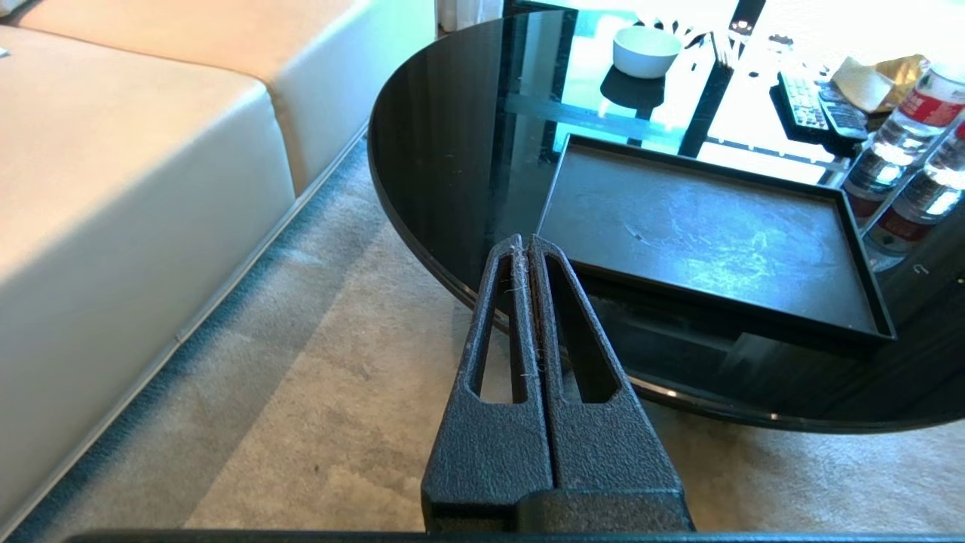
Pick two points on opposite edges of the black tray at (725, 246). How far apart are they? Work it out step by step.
Physical size ≈ 35.4 cm
Edge pixels: (544, 209), (874, 278)
Apparent size = sqrt((874 - 544)^2 + (278 - 209)^2) = 337 px
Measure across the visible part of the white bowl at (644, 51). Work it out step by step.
Physical size ≈ 10.2 cm
Edge pixels: (614, 47), (675, 57)
Apparent size = sqrt((675 - 614)^2 + (57 - 47)^2) = 62 px
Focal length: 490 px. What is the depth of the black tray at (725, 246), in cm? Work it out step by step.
Depth = focal length * physical size / apparent size = 490 * 35.4 / 337 = 51.5 cm
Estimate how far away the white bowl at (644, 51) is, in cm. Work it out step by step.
Depth = focal length * physical size / apparent size = 490 * 10.2 / 62 = 80.6 cm
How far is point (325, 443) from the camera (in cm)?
81.8
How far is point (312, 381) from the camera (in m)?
0.899
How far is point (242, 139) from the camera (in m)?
0.798
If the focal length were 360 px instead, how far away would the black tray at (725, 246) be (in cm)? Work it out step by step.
Depth = focal length * physical size / apparent size = 360 * 35.4 / 337 = 37.8 cm
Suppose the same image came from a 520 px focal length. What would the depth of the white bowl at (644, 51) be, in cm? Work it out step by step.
Depth = focal length * physical size / apparent size = 520 * 10.2 / 62 = 85.5 cm
